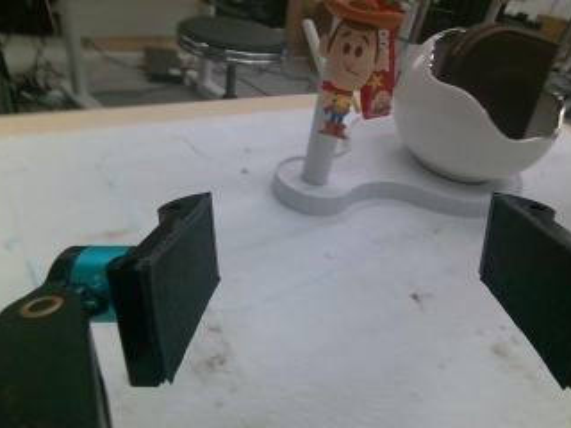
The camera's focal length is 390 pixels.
Query: From this vantage point, how far off is the figurine located at <350, 63>, in millimetres? Answer in JSON.
Result: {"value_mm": 193}
Query: How far away from the viewer does the spot at <464, 159> sit, in millimetres? Answer in JSON.
Result: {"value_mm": 284}
Query: Range to the spot at <527, 373>, in millimetres? Answer in JSON.
Result: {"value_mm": 189}
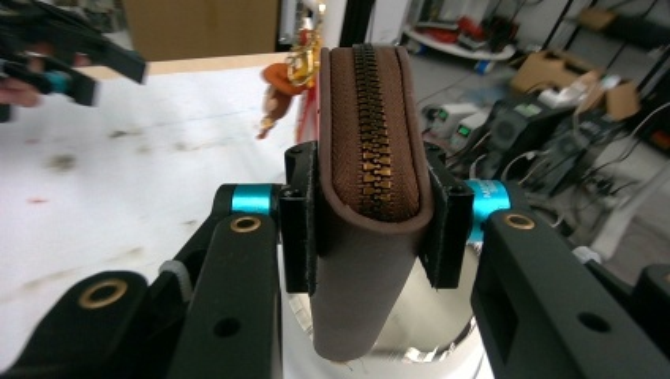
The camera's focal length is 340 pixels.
Query: From this vantage point, how far off is the spot at <511, 240>, in millimetres? Answer in JSON.
Result: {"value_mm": 68}
Query: How far away from the viewer does the brown zippered pouch located at <365, 198> sit, in millimetres? Answer in JSON.
Result: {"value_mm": 93}
Query: Range to the spot at <168, 37>, in millimetres? Answer in JSON.
Result: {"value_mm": 1437}
